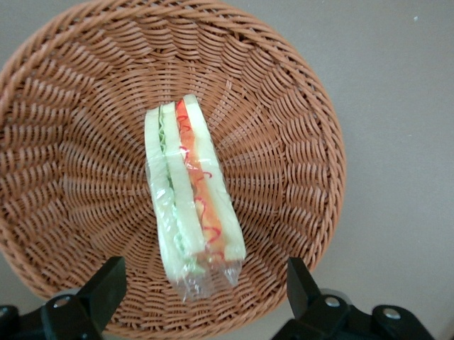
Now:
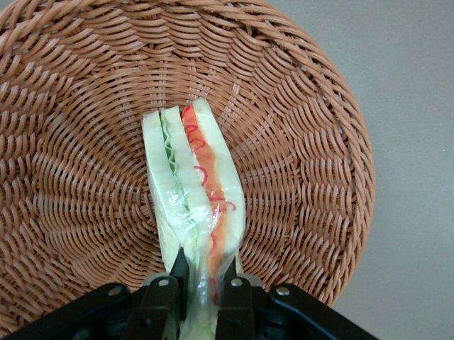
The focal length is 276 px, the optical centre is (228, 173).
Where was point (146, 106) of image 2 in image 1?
[154, 100]
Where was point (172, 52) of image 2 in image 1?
[175, 55]
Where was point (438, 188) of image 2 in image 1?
[408, 168]
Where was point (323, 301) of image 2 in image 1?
[307, 263]
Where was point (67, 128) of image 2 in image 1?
[89, 120]
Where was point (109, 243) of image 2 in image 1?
[123, 218]
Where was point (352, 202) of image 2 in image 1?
[328, 176]
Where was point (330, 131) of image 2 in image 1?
[307, 117]
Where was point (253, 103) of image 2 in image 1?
[243, 97]
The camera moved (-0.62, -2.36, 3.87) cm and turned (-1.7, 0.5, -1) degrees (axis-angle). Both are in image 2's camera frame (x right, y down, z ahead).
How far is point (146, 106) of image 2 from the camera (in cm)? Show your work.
Match in image 1: (154, 100)
Lens distortion: small
With the camera's turn undone = (154, 100) rotated by (1.7, -0.5, 1) degrees = (152, 90)
Shift in y = 90 - 106 = -16 px
Pixels from centre = 90 - 173 = -83 px
Depth = (focal length × move down - pixels from centre × move ahead) / shift = (276 × (-2.36) - (-83) × 3.87) / (-16) = (-651.36 - (-321.21)) / (-16) = -330.15 / (-16) = 20.6 cm
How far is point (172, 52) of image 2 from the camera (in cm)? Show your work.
Match in image 1: (175, 55)
Lens distortion: small
With the camera's turn undone = (175, 55) rotated by (1.7, -0.5, 1) degrees = (174, 44)
Shift in y = 44 - 52 = -8 px, too small to triangulate
Depth ≈ 19.7 cm
